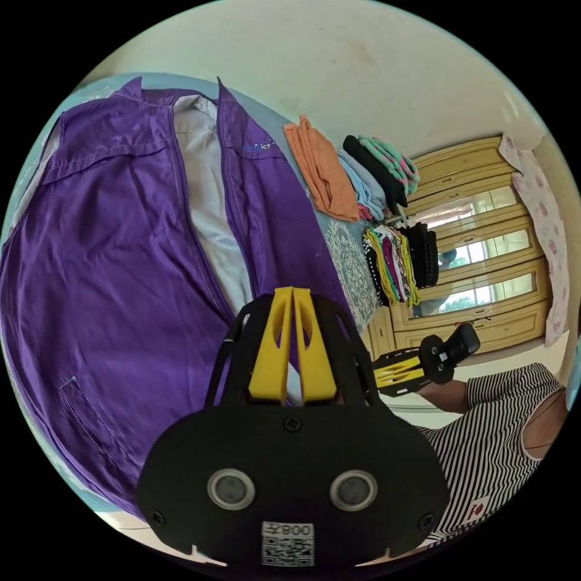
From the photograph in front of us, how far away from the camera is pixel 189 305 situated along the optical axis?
0.614ft

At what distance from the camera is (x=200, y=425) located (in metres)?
0.043

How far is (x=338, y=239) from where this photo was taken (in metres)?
0.554

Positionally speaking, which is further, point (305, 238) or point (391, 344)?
point (391, 344)

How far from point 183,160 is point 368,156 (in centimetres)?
76.2

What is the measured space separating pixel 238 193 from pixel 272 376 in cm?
31.1

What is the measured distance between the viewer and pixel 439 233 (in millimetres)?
1030

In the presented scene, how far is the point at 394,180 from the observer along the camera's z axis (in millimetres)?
549

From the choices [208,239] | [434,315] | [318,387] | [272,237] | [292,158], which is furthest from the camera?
[434,315]

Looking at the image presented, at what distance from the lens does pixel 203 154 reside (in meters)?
0.221

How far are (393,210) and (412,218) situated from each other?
0.663 metres

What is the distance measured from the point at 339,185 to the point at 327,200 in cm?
9.5

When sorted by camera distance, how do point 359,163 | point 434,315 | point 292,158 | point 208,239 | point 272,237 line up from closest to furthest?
point 208,239 → point 272,237 → point 292,158 → point 359,163 → point 434,315

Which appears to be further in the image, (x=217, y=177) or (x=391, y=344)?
(x=391, y=344)

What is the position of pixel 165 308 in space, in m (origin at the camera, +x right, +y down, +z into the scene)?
(-0.149, 0.015, 0.166)

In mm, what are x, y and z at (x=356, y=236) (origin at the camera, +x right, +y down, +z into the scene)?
(287, -263, 706)

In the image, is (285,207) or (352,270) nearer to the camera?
(285,207)

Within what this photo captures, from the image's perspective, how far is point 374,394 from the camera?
0.060 metres

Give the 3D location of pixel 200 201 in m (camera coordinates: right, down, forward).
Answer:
(-0.146, -0.148, 0.219)

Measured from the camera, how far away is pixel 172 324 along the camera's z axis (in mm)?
169

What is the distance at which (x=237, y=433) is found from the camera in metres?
0.043

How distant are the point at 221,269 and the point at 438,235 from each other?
1594 mm

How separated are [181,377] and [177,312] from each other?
0.078m
